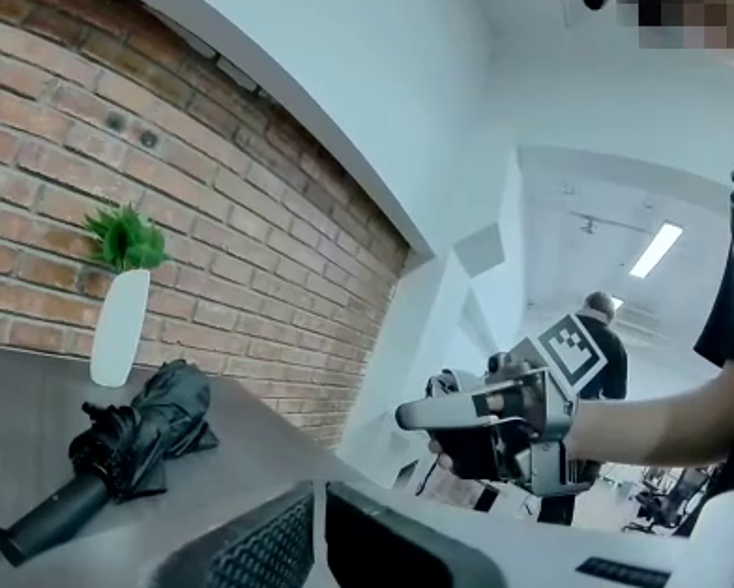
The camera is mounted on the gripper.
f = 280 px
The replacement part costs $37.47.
For this image, determine the depth of pixel (527, 220).
3.262 m
Judging by depth only, is pixel (371, 190) nearer to the viewer than the umbrella near (135, 429)? Yes or no?
no
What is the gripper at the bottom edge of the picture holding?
The gripper at the bottom edge isn't holding anything.
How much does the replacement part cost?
The replacement part costs $37.47.
Is pixel (176, 512) set back farther from the camera than pixel (291, 306)? Yes or no?
no
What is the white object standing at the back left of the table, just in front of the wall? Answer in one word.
Vase
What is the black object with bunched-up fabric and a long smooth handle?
It is a folded umbrella.
What is the depth value of pixel (330, 371)?
1.034 m
